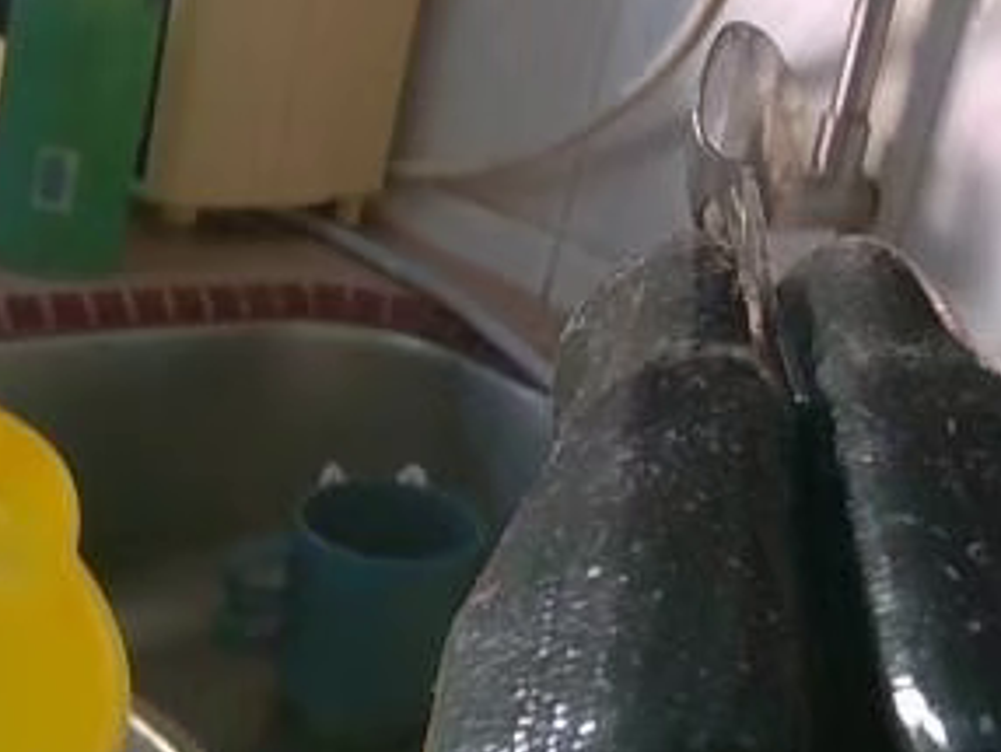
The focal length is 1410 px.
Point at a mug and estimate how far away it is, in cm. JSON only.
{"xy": [351, 596], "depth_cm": 58.7}
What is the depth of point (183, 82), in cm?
67.7
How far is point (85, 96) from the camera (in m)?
0.607
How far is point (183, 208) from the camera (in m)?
0.718
